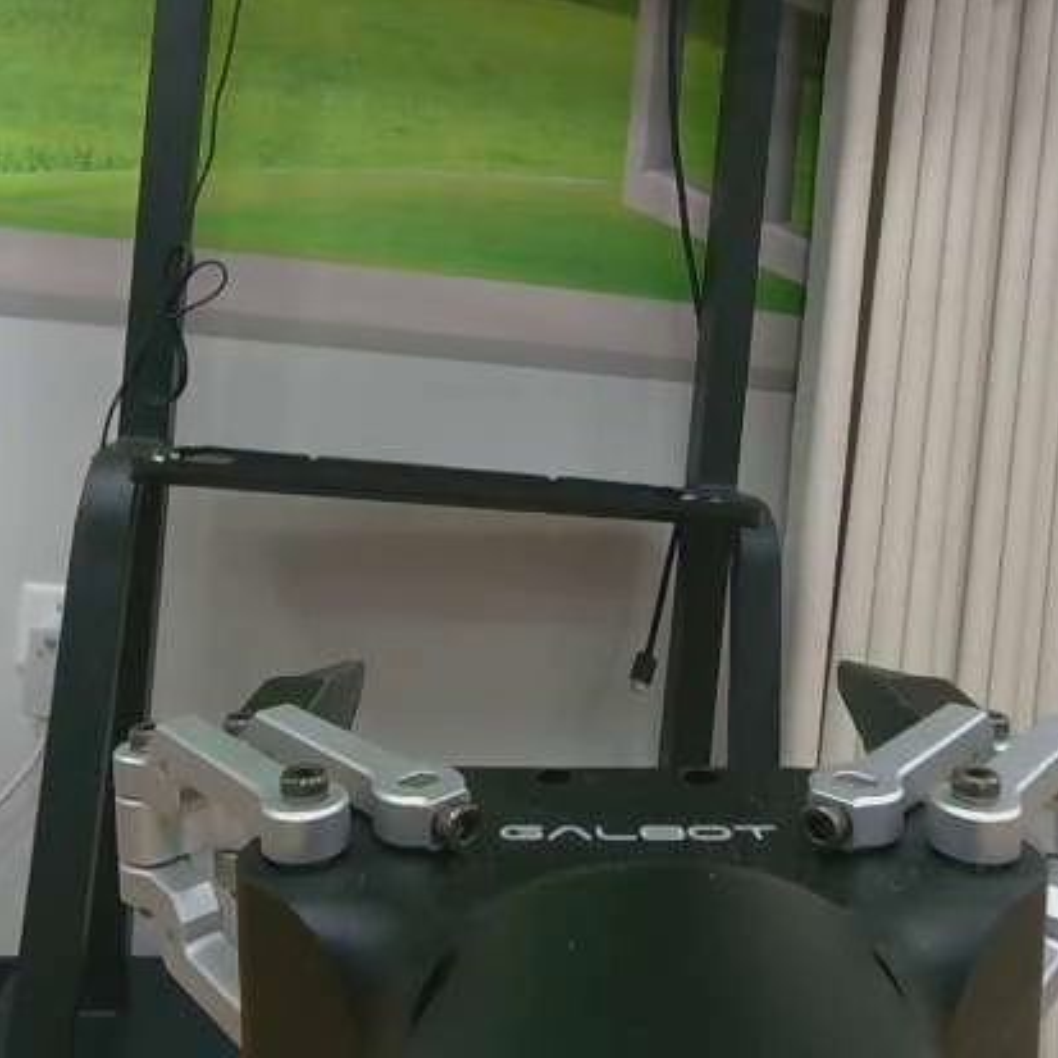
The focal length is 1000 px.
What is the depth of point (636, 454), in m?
1.077
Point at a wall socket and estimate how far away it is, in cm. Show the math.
Location: (39, 598)
Opposite edges: (31, 715), (43, 582)
Size in the image = √((43 - 31)² + (715 - 582)²) = 134 px
Physical size ≈ 12.9 cm
Depth = focal length × physical size / size in the image = 1000 × 12.9 / 134 = 96.3 cm
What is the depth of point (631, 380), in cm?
107.1
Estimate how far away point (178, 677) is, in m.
1.006
